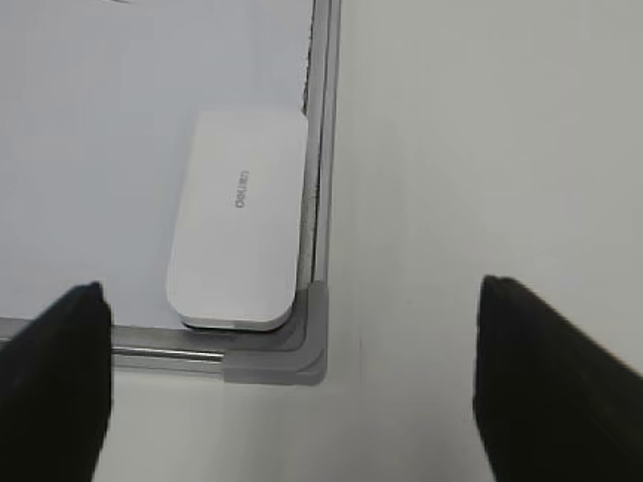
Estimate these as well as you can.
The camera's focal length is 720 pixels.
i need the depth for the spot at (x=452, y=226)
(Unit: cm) 40.1 cm
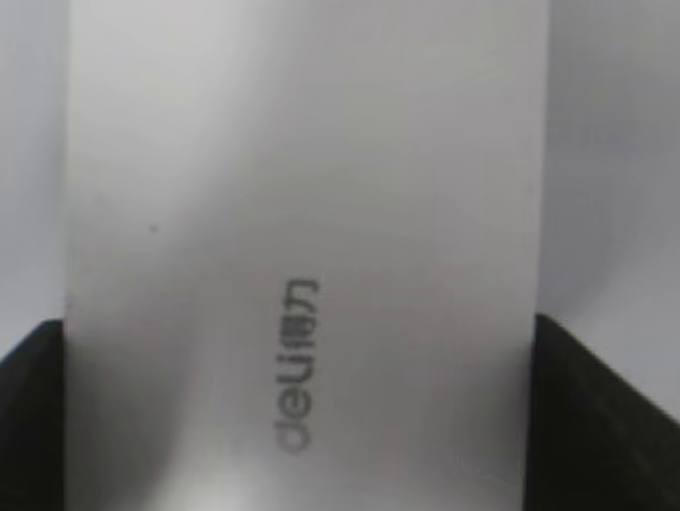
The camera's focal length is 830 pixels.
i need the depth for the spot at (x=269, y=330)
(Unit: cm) 10.6 cm
